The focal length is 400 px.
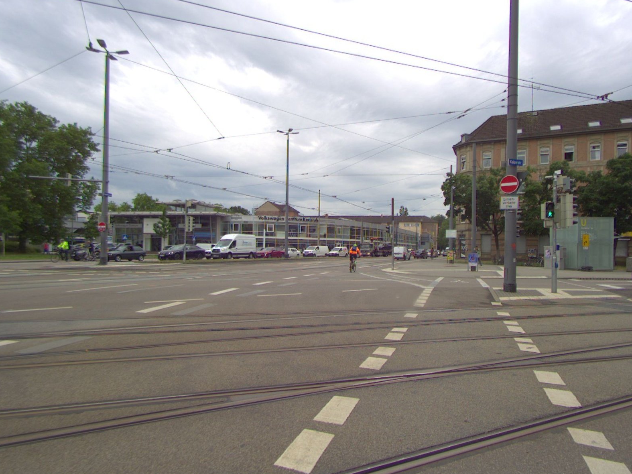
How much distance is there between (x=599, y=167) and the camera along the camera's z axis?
48311 mm

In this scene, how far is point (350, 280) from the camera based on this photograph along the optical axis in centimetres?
1531

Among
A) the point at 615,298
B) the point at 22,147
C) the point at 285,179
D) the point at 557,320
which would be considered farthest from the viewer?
the point at 22,147

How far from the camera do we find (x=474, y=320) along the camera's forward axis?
787 cm

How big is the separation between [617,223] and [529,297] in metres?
37.8

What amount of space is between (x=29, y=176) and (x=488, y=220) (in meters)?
57.2

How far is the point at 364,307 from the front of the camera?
9.49 metres

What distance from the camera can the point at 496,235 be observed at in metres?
52.5

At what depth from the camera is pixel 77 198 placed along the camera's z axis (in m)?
52.4

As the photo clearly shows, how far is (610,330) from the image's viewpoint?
7250 millimetres

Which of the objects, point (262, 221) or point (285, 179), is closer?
point (285, 179)

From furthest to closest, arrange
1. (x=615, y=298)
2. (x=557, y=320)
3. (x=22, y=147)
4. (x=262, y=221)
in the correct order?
1. (x=262, y=221)
2. (x=22, y=147)
3. (x=615, y=298)
4. (x=557, y=320)

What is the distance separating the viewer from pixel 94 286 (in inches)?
461

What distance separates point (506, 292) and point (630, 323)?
4.67m

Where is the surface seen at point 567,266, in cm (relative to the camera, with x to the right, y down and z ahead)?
(1979, 223, 3158)

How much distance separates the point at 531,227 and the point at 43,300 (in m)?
47.7

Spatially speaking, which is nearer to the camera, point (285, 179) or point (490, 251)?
point (285, 179)

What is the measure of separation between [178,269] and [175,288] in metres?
9.85

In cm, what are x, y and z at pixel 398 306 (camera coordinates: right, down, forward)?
(201, 164, 968)

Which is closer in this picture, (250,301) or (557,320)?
(557,320)

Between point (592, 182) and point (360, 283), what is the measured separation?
38328 millimetres

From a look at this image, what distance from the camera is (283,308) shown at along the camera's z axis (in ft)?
29.5

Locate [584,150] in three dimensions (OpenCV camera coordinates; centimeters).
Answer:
(3265, -1007, 4898)
